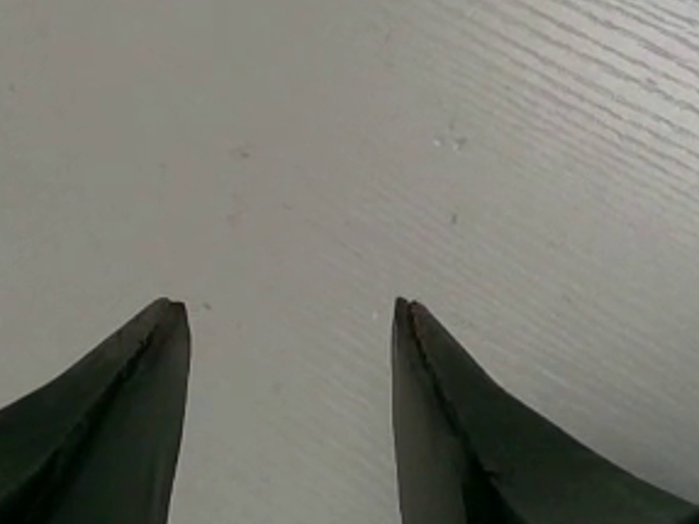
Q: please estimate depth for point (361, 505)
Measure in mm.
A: Close to 297mm.
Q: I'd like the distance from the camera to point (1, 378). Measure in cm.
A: I'd estimate 36.2cm.
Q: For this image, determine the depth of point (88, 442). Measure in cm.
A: Close to 9.0cm.
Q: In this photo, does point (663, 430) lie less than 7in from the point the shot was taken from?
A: no
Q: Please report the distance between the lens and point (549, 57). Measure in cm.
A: I'd say 27.6cm.
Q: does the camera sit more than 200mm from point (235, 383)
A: yes
